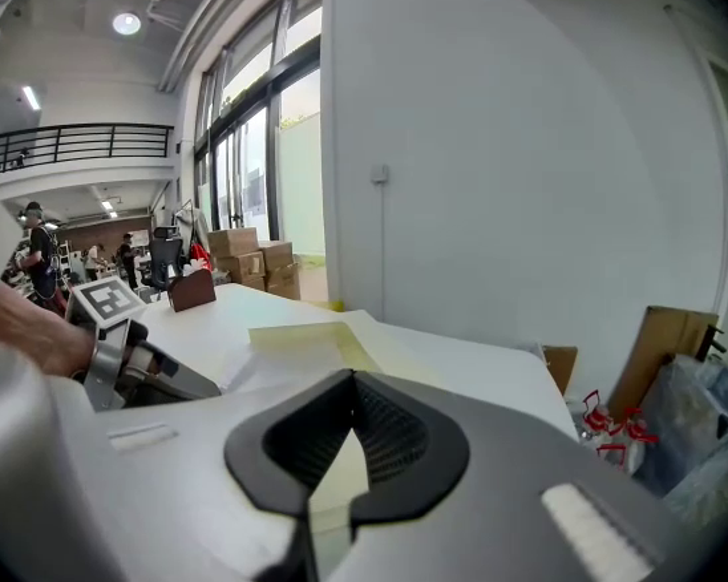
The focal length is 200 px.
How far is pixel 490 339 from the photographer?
852 mm

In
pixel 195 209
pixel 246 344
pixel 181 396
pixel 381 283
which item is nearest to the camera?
pixel 181 396

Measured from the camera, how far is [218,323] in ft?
1.529

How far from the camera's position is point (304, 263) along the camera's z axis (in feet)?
5.839

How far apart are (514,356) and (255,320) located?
599 mm

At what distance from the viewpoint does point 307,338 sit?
0.367 m

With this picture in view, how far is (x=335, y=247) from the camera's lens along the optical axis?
1138 millimetres

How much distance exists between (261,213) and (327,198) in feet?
4.133

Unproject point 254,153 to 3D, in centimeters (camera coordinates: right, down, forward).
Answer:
(-120.8, -151.2, 174.6)

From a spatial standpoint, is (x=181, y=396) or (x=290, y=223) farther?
(x=290, y=223)

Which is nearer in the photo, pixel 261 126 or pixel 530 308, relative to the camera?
pixel 530 308

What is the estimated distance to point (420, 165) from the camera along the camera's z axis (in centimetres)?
79.2

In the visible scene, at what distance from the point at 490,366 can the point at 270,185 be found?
2115mm

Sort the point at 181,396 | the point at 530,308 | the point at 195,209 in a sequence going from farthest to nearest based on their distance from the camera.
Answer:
the point at 195,209 > the point at 530,308 > the point at 181,396

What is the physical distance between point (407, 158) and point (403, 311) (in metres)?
0.757

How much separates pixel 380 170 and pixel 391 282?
1.862 feet

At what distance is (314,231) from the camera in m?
1.614

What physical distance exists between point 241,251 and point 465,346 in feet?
4.238

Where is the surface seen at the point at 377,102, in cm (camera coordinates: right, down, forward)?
(8.3, -94.6, 77.2)

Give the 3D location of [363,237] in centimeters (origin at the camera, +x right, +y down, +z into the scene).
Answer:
(-0.2, -28.7, 104.5)

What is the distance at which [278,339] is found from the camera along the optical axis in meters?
0.354

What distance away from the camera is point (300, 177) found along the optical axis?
1528 millimetres

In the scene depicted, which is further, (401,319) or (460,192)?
(401,319)
